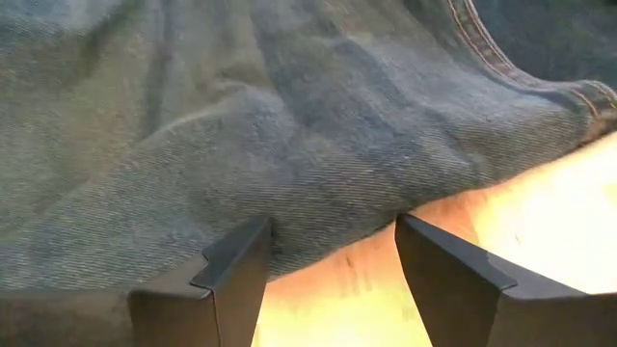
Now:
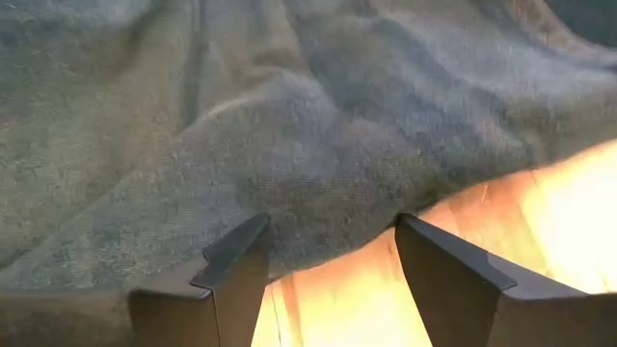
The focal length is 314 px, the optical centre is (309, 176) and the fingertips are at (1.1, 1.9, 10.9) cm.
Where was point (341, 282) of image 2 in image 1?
[301, 294]
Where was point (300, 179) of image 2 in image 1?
[256, 193]
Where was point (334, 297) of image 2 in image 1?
[294, 308]
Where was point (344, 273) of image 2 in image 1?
[304, 285]
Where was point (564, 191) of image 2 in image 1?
[512, 209]
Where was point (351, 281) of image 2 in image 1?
[311, 293]
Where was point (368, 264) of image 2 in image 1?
[327, 277]
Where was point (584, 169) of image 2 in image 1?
[528, 187]
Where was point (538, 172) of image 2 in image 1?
[487, 190]
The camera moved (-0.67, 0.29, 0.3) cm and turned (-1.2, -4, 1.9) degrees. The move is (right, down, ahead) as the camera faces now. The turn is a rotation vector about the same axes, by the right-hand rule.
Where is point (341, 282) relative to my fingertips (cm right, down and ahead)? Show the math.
Match in image 1: (301, 294)
Lens distortion: small, but there's too little parallax to triangulate reliably
Depth by eye ≈ 15.3 cm
Right of the camera = (x − centre x) × depth / focal length = (341 − 309) × 15.3 / 314 = 1.6 cm
Down from the camera = (y − centre y) × depth / focal length = (282 − 176) × 15.3 / 314 = 5.2 cm
From the fingertips = (right, down, depth) − fingertips = (1.6, 5.2, 15.3) − (1.1, 1.9, 10.9) = (0.5, 3.3, 4.4) cm
Between the fingers? no
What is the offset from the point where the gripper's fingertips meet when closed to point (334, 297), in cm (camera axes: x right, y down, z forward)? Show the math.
Match in image 1: (294, 308)
Lens distortion: small
Corrected for the turn = (294, 308) rotated by (1.2, 4, -1.9) degrees = (320, 300)
Disparity in x = 320 − 334 = -14 px
Pixels from centre = 320 − 309 = 11 px
Depth = (focal length × move right − pixels from centre × move ahead) / disparity = (314 × (-0.67) − 11 × 0.3) / (-14) = (-210.38 − 3.3) / (-14) = -213.68 / (-14) = 15.3 cm
Right of the camera = (x − centre x) × depth / focal length = (334 − 309) × 15.3 / 314 = 1.2 cm
Down from the camera = (y − centre y) × depth / focal length = (297 − 176) × 15.3 / 314 = 5.9 cm
From the fingertips = (right, down, depth) − fingertips = (1.2, 5.9, 15.3) − (1.1, 1.9, 10.9) = (0.1, 4.0, 4.4) cm
Between the fingers? no
